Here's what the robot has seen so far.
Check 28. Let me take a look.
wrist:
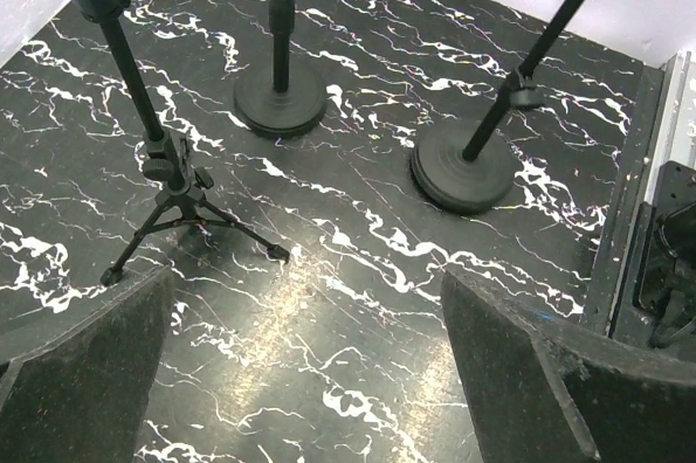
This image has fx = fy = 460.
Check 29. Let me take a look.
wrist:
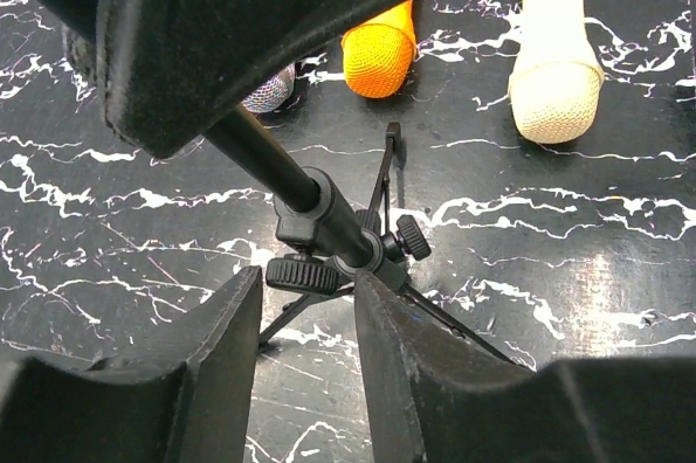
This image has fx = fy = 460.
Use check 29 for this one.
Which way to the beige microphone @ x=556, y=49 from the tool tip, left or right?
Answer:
right
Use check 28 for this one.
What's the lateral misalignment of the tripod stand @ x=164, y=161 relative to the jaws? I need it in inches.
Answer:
left 4.1
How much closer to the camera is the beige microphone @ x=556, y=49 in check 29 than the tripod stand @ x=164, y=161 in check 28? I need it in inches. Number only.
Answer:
2.7
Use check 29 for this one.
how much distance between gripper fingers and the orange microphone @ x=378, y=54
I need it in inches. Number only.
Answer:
7.6
